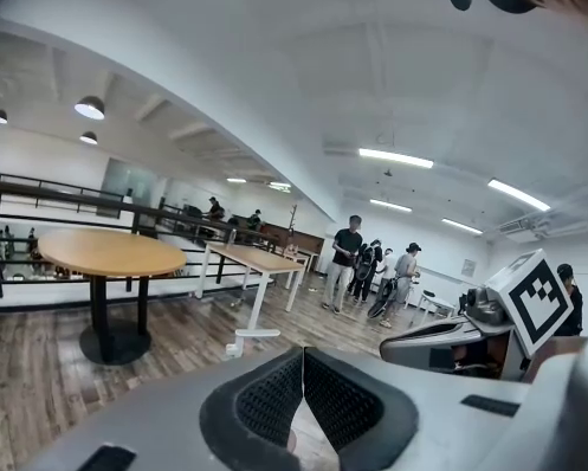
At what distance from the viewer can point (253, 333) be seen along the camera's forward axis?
451 millimetres

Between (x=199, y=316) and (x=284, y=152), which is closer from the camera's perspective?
(x=199, y=316)

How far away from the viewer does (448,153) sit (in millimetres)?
2703

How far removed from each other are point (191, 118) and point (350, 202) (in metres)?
5.683

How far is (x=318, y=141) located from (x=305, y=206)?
110.07 inches

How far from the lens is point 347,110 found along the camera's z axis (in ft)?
9.437

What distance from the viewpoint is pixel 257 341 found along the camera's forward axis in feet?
5.204

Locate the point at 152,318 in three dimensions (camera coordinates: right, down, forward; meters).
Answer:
(-1.356, 0.743, 1.332)

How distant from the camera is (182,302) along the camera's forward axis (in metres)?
1.844

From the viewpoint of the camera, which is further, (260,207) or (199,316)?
(260,207)

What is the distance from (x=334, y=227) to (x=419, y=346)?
20.694 ft

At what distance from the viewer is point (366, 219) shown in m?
6.042

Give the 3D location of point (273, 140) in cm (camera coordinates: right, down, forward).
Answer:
(-33.7, -158.6, 284.9)

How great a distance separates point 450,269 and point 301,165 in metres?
5.855

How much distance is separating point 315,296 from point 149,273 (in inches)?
132.95

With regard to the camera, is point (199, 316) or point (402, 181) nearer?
point (199, 316)

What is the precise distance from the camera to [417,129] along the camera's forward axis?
8.567ft

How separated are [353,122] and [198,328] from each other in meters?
4.039

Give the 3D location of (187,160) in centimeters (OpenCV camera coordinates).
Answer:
(-431.4, -314.8, 662.3)

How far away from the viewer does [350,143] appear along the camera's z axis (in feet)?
12.385

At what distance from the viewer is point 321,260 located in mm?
6136

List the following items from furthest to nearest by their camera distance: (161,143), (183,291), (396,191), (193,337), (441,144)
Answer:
1. (161,143)
2. (396,191)
3. (441,144)
4. (183,291)
5. (193,337)

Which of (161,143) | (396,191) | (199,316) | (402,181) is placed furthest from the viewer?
(161,143)
